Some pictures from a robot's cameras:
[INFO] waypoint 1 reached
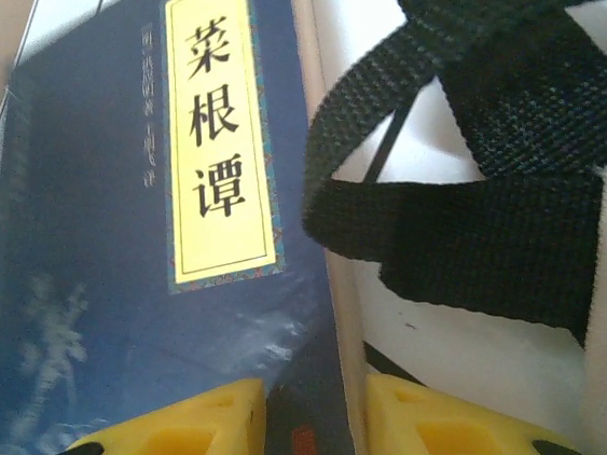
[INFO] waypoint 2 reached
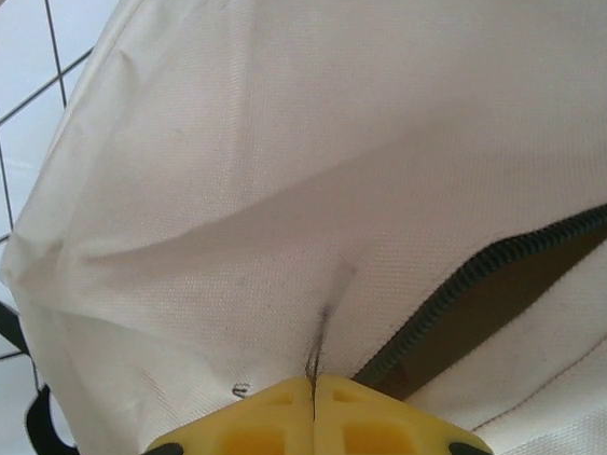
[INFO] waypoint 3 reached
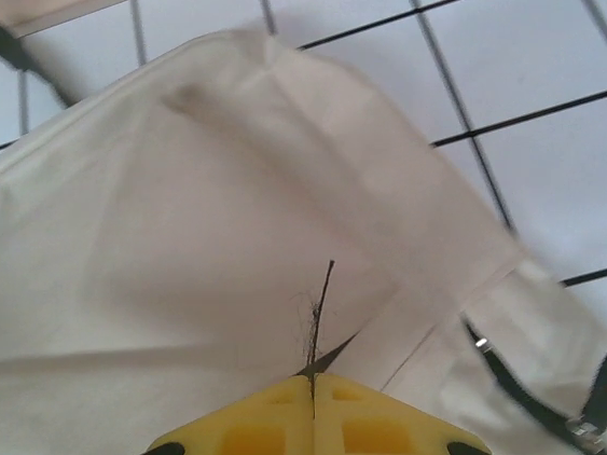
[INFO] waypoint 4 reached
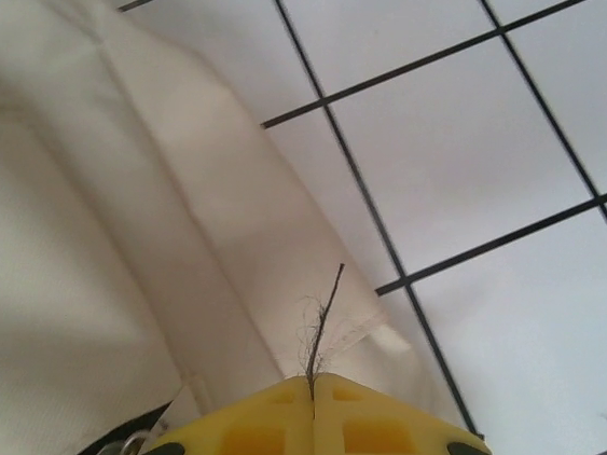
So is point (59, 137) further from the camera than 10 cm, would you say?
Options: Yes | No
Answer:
Yes
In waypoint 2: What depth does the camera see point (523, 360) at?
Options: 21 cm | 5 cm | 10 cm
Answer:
10 cm
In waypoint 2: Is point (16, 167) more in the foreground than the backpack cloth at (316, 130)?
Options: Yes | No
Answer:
No
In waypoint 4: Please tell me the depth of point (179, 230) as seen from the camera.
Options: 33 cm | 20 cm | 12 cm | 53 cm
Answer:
20 cm
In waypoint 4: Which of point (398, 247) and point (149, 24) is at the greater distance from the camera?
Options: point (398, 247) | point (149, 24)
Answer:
point (149, 24)
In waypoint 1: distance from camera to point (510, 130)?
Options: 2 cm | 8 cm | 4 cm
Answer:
8 cm
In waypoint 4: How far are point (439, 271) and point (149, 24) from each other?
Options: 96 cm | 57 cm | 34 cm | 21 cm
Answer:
21 cm
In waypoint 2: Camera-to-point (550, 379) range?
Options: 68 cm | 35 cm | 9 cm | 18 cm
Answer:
9 cm
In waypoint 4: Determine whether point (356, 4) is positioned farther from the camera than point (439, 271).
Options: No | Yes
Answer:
Yes
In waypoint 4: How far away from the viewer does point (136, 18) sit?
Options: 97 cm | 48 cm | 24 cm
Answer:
24 cm
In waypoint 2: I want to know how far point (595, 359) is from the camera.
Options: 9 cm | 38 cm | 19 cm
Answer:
9 cm
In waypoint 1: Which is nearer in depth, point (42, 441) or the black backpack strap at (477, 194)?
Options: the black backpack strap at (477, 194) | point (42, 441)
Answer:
the black backpack strap at (477, 194)
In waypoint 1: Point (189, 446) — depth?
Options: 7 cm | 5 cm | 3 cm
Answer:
7 cm
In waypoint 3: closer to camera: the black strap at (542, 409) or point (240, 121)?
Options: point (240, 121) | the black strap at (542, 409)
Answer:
the black strap at (542, 409)
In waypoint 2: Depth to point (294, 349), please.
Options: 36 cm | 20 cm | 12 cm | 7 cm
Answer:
12 cm
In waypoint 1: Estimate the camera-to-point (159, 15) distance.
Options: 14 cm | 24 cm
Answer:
14 cm
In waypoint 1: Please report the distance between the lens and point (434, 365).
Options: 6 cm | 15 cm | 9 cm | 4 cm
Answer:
9 cm
